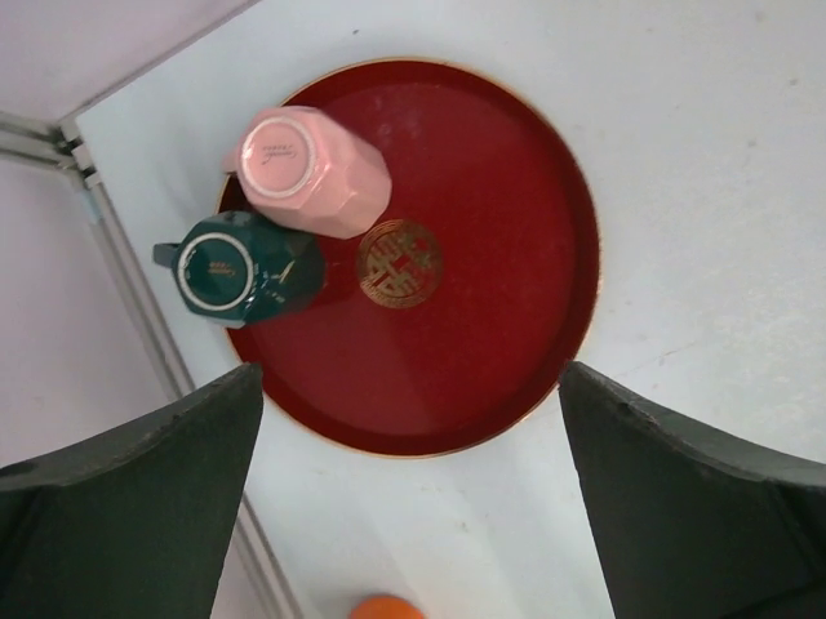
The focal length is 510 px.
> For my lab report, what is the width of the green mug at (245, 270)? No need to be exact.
7cm
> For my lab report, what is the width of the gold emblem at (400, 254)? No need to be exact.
7cm
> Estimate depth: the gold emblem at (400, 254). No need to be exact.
40cm
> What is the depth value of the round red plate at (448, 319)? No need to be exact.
40cm
